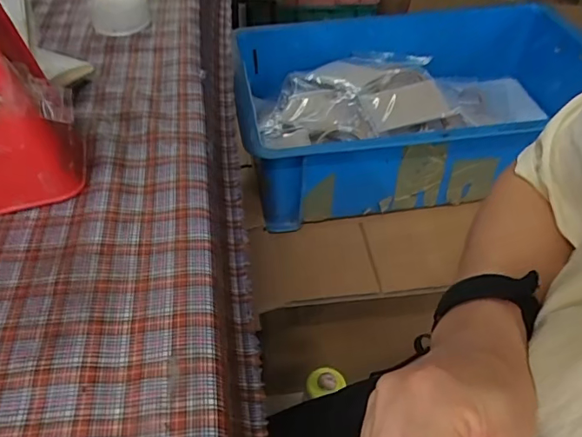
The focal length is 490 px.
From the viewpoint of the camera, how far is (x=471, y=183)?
75.2 centimetres

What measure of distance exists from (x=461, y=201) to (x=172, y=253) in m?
0.611

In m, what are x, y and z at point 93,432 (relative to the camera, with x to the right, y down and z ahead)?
(-0.081, 0.088, 0.197)

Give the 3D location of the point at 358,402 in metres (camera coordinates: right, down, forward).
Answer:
(0.070, 0.191, 0.501)

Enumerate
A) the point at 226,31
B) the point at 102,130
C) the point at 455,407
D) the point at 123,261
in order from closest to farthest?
1. the point at 455,407
2. the point at 123,261
3. the point at 102,130
4. the point at 226,31

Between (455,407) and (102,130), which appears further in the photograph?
(102,130)

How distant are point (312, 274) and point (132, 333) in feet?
1.467

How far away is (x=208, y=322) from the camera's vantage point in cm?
23.3

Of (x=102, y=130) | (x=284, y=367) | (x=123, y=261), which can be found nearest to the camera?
(x=123, y=261)

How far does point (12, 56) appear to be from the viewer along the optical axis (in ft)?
0.835

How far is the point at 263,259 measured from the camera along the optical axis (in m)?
0.671

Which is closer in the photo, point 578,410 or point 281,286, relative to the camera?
point 578,410

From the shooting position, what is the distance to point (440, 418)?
197mm

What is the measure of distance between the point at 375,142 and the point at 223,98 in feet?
0.738

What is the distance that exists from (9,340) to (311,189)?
1.664ft

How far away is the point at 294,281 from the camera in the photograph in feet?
2.133

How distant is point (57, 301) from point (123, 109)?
0.518ft

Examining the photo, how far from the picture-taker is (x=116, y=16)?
0.415 meters

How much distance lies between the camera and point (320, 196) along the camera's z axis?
0.709m

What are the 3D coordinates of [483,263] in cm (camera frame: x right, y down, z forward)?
(13.1, 3.1, 33.4)

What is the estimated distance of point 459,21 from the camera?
0.951 m

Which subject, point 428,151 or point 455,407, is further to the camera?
point 428,151

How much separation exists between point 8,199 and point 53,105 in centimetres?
6.4
